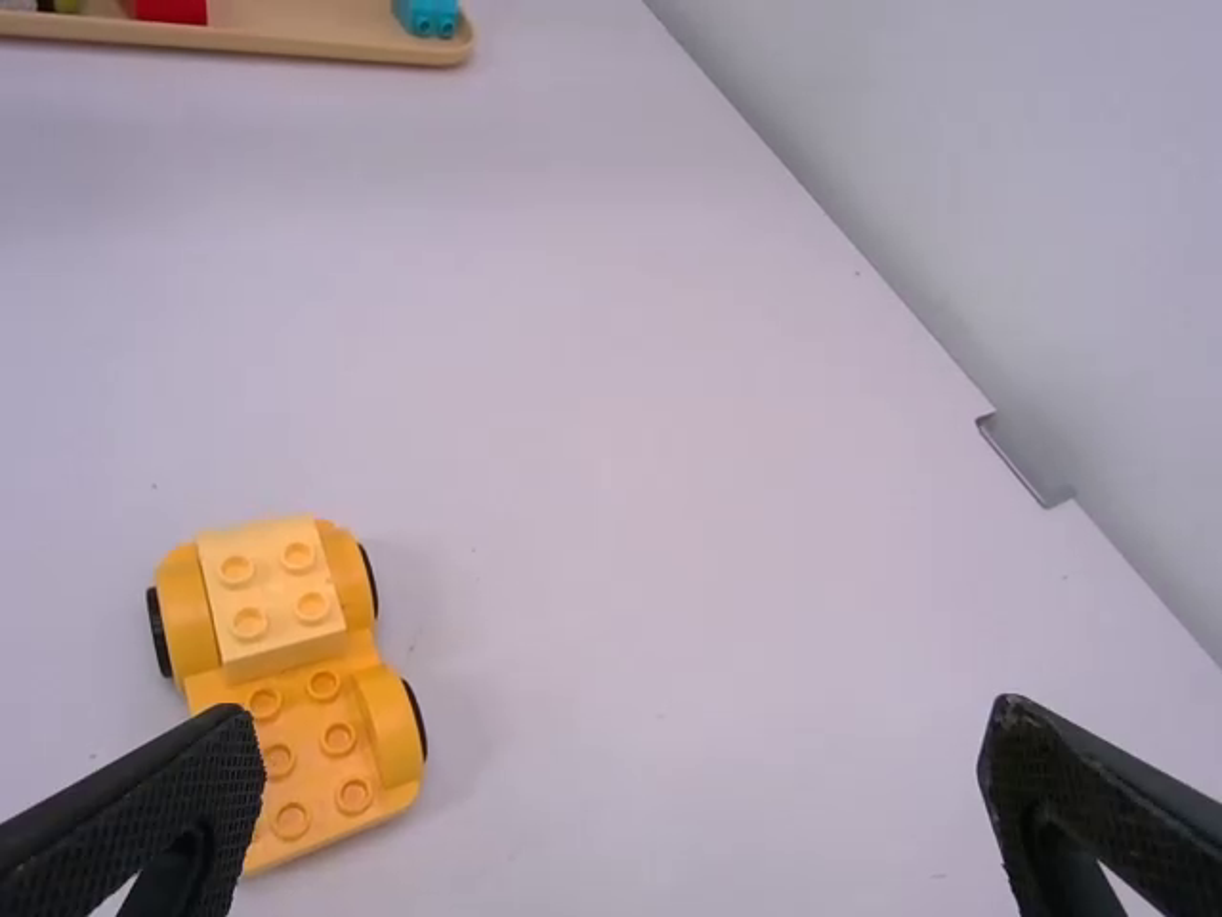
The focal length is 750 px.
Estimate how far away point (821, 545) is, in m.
0.34
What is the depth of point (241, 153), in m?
0.36
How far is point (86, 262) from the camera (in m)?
0.29
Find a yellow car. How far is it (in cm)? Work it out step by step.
Location: (289, 686)
Opposite edges: (231, 530), (354, 833)
Span in the image = sqrt((354 - 231)**2 + (833 - 530)**2) = 327 px
Actual span ~ 8.9 cm
Depth = focal length * actual span / span in the image = 750 * 8.9 / 327 = 20.4 cm
